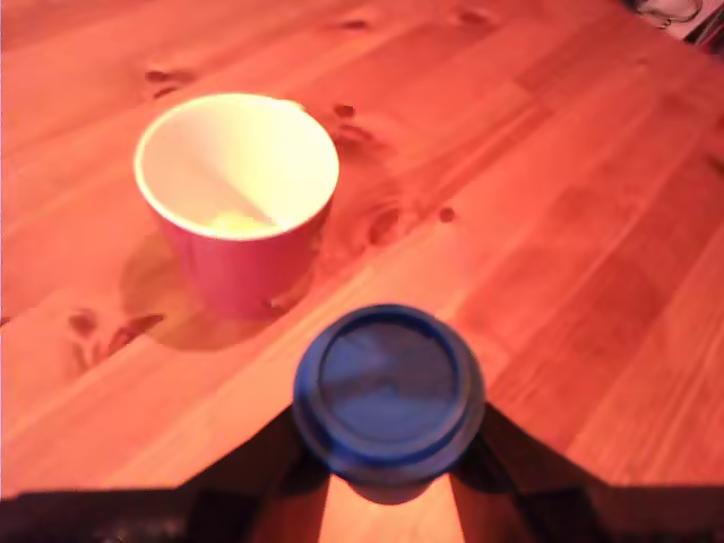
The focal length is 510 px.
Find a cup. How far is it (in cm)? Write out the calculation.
Position in the image: (238, 170)
Edge pixels: (199, 98), (303, 290)
Apparent size = √((303 - 199)² + (290 - 98)²) = 218 px
Real size ≈ 10.1 cm
Distance = focal length × real size / apparent size = 510 × 10.1 / 218 = 23.6 cm
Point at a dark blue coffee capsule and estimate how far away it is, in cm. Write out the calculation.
Position in the image: (390, 389)
Edge pixels: (323, 331), (454, 462)
Apparent size = √((454 - 323)² + (462 - 331)²) = 185 px
Real size ≈ 3.4 cm
Distance = focal length × real size / apparent size = 510 × 3.4 / 185 = 9.4 cm
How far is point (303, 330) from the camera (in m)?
0.26
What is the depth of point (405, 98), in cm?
37.8
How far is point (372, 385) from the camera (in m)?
0.09
